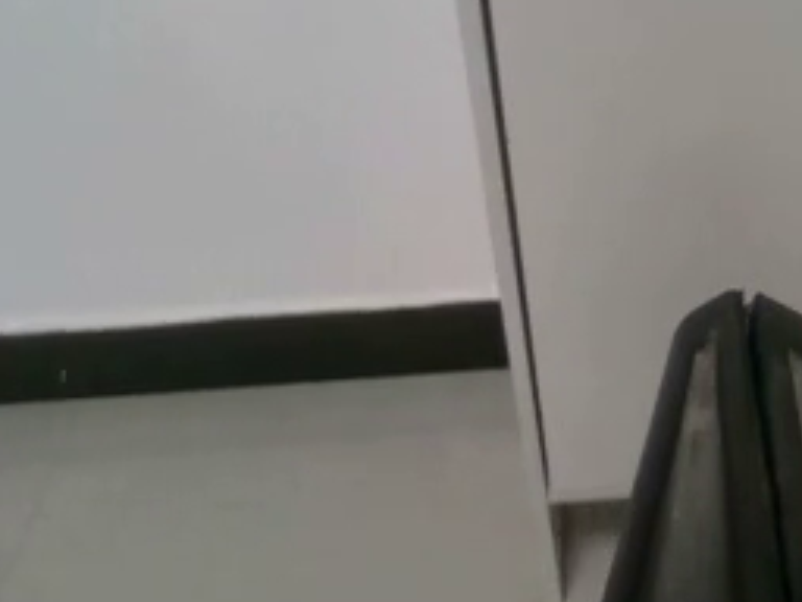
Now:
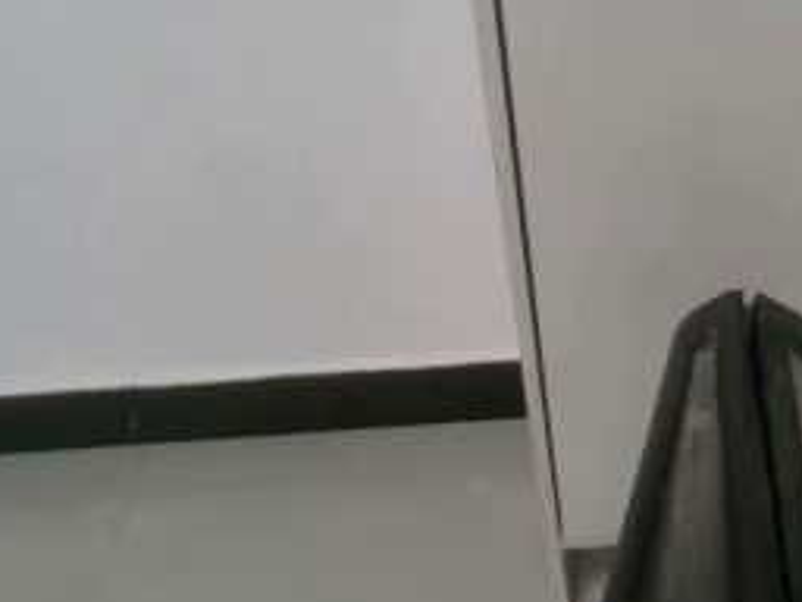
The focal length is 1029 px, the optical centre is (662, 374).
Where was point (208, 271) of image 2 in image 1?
[136, 189]
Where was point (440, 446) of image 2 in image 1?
[412, 400]
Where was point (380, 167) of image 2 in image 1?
[334, 60]
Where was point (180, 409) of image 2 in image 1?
[111, 357]
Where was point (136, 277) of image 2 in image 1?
[51, 197]
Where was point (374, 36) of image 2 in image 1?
out of view
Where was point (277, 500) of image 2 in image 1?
[223, 460]
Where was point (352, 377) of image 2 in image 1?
[309, 320]
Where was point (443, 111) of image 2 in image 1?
out of view
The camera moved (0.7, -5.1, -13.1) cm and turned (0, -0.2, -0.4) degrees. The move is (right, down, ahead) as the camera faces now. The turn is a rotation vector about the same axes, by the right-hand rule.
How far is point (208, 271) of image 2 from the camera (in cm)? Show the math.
Match in image 1: (136, 189)
Lens distortion: small
With the camera's turn undone = (136, 189) rotated by (0, 0.2, 0.4) degrees = (142, 186)
Parallax in y = 186 - 271 = -85 px
Pixels from centre = 186 - 374 = -188 px
Depth = (focal length × move down - pixels from centre × move ahead) / parallax = (1029 × (-5.1) - (-188) × (-13.1)) / (-85) = (-5247.9 - 2462.8) / (-85) = -7710.7 / (-85) = 90.7 cm
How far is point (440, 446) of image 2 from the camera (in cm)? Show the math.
Match in image 1: (412, 400)
Lens distortion: small
With the camera's turn undone = (412, 400) rotated by (0, 0.2, 0.4) degrees = (416, 398)
Parallax in y = 398 - 446 = -48 px
Pixels from centre = 398 - 374 = 24 px
Depth = (focal length × move down - pixels from centre × move ahead) / parallax = (1029 × (-5.1) - 24 × (-13.1)) / (-48) = (-5247.9 - (-314.4)) / (-48) = -4933.5 / (-48) = 102.8 cm
